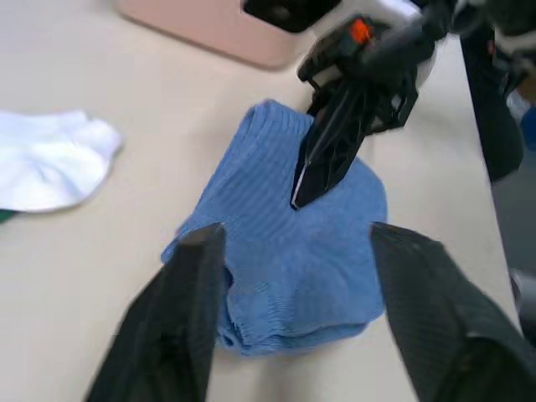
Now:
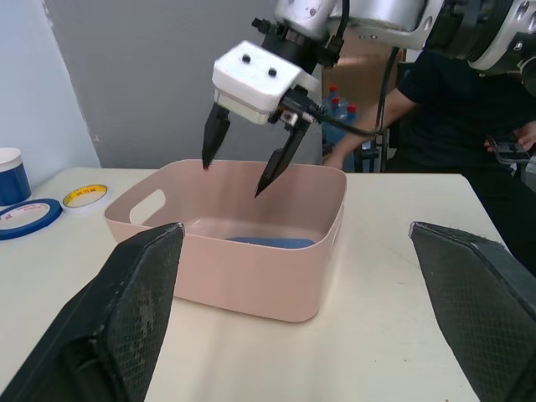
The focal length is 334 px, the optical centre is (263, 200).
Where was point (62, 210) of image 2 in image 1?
out of view
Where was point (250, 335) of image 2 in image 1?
[215, 56]
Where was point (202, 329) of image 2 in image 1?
[170, 44]
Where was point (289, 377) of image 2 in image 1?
[242, 83]
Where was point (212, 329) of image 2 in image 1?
[180, 46]
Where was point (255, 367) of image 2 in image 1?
[213, 72]
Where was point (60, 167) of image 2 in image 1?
out of view
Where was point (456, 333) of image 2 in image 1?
on the gripper
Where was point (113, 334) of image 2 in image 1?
on the gripper
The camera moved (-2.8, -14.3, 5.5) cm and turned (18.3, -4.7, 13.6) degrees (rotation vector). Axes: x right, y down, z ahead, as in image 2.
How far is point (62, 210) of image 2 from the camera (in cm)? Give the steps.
In image 1: out of view, so can't triangulate
Depth by eye ≈ 57.1 cm
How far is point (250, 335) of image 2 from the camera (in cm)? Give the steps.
In image 1: (215, 56)
Lens distortion: small
With the camera's turn undone = (215, 56) rotated by (-18.3, 4.7, -13.6) degrees = (227, 181)
Disparity in y = 181 - 335 = -154 px
Pixels from centre = 181 - 200 = -19 px
Depth = (focal length · move down - pixels from centre · move ahead) / disparity = (334 · (-14.3) - (-19) · 5.5) / (-154) = (-4776.2 - (-104.5)) / (-154) = -4671.7 / (-154) = 30.3 cm
